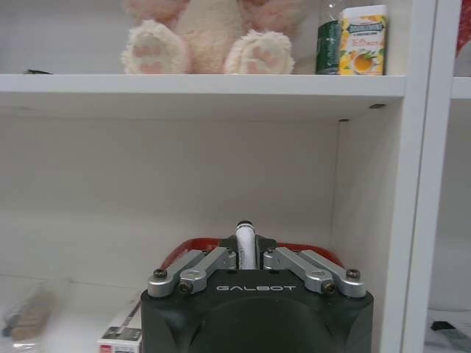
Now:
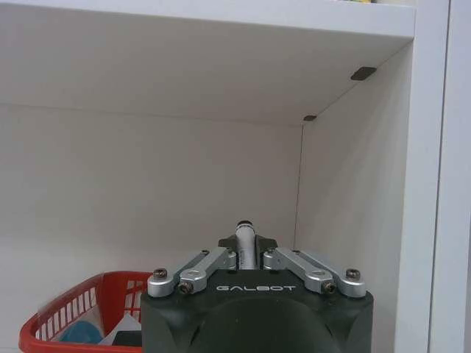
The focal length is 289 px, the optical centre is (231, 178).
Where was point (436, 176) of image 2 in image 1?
[415, 183]
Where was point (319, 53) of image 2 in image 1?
[343, 100]
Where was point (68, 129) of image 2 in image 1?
[157, 135]
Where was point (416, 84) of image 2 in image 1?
[404, 126]
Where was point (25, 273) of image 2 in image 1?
[135, 239]
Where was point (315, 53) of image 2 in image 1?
[340, 100]
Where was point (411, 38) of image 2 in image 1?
[402, 96]
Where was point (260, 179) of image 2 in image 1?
[304, 167]
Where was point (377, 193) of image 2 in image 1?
[382, 190]
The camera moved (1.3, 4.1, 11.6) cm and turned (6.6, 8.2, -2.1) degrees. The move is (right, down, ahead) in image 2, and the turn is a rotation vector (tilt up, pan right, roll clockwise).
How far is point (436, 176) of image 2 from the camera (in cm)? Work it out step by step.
Match in image 1: (415, 183)
Lens distortion: small
Without the rotation = (415, 183) rotated by (-6.6, -8.2, 2.1) degrees = (362, 221)
Shift in x = 362 - 436 = -74 px
Pixels from centre = 362 - 231 = 131 px
Depth = (focal length * move right - pixels from centre * move ahead) / shift = (289 * 1.3 - 131 * 11.6) / (-74) = (375.7 - 1519.6) / (-74) = -1143.9 / (-74) = 15.5 cm
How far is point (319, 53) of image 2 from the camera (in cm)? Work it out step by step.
Match in image 1: (343, 100)
Lens distortion: small
Without the rotation = (343, 100) rotated by (-6.6, -8.2, 2.1) degrees = (298, 141)
Shift in y = 141 - 53 = 88 px
Pixels from centre = 141 - 178 = -37 px
Depth = (focal length * move down - pixels from centre * move ahead) / shift = (289 * 4.1 - (-37) * 11.6) / 88 = (1184.9 - (-429.2)) / 88 = 1614.1 / 88 = 18.3 cm
